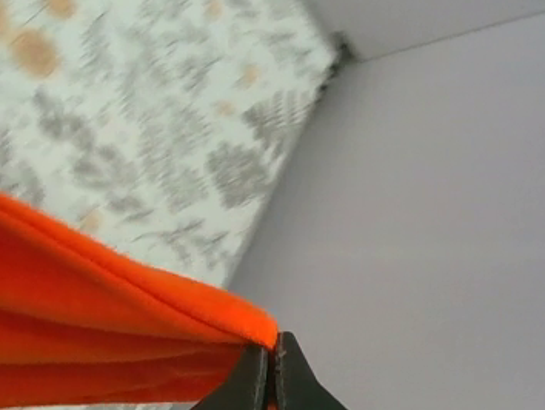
### depth of pixel x=510, y=79
Answer in cm. Number only.
49.3

### Estimate the distance from the camera to pixel x=193, y=375. Answer in cm. Number only.
14.2

### Which is farther from the spot the photo was taken from, pixel x=511, y=284 or pixel x=264, y=344?
pixel x=511, y=284

### Estimate depth: pixel x=539, y=47. Answer in cm. Number only.
49.6

### Tell me how far into the scene pixel x=56, y=25 sits, measured from the camera. Answer in cm. Number only.
38.2

